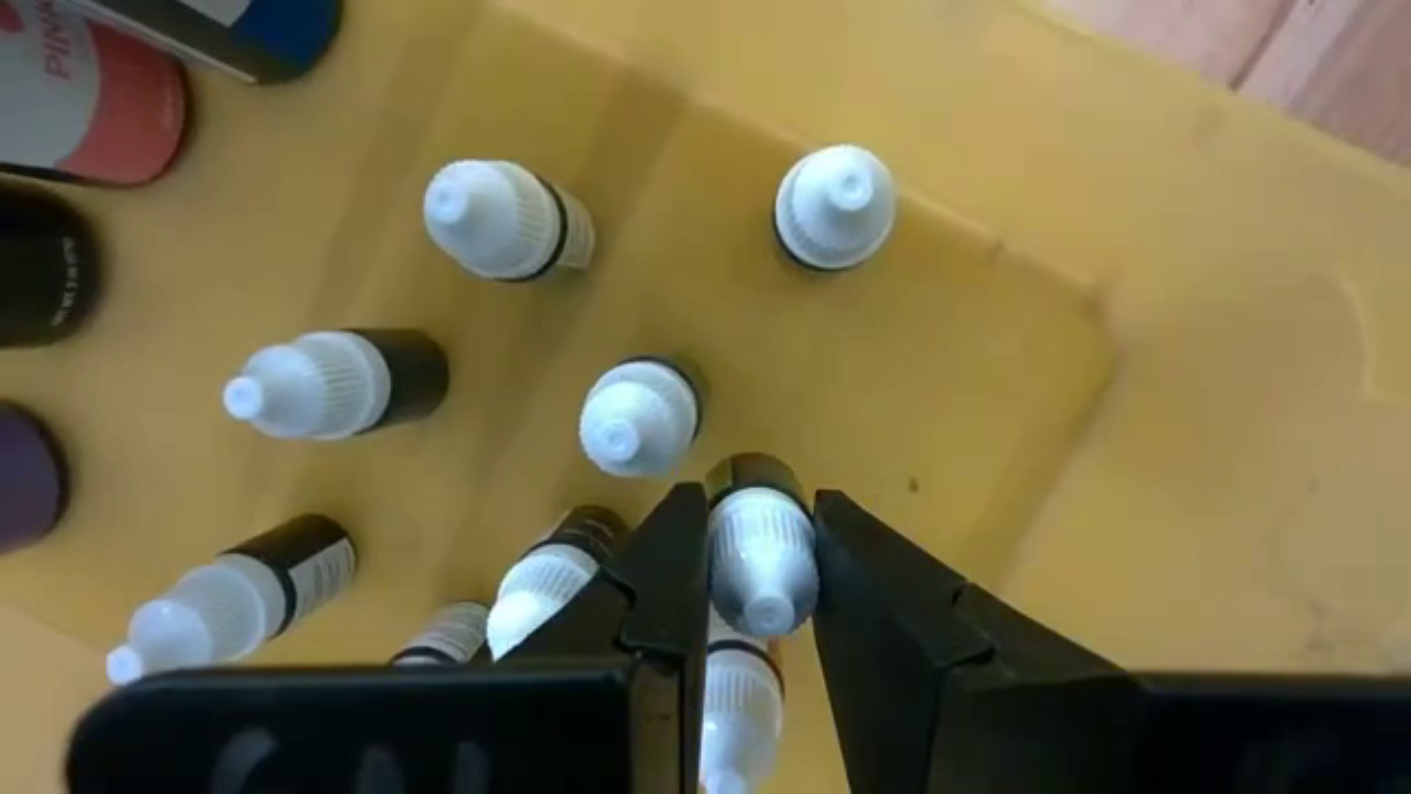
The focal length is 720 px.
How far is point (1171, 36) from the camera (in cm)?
13.0
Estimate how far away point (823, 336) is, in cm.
14.1
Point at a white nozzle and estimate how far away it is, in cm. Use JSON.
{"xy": [761, 528], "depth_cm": 9.4}
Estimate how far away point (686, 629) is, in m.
0.07
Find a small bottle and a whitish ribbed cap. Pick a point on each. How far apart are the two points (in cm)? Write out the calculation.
Small bottle: pixel (237, 603), depth ≈ 12.0 cm
Whitish ribbed cap: pixel (834, 206), depth ≈ 9.4 cm
Gap across the image ≈ 11.4 cm
Depth gap = 12.0 - 9.4 = 2.6 cm
Total distance = √(gap across the image² + depth gap²) = √(11.4² + 2.6²) = 11.7 cm
